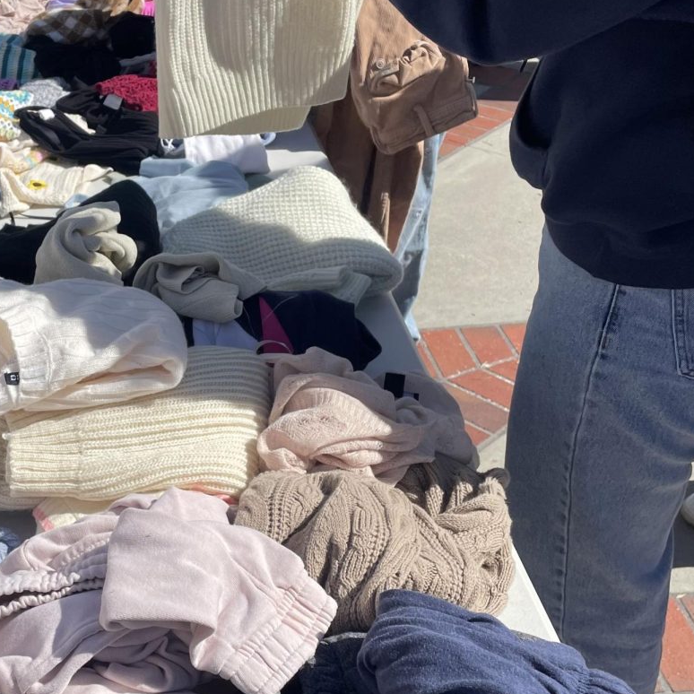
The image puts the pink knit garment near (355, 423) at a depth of 5.5 feet.
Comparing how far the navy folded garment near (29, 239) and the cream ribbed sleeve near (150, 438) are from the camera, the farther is the navy folded garment.
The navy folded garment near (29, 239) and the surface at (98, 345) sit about 1.4 feet from each other.
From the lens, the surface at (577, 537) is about 5.8 feet away.
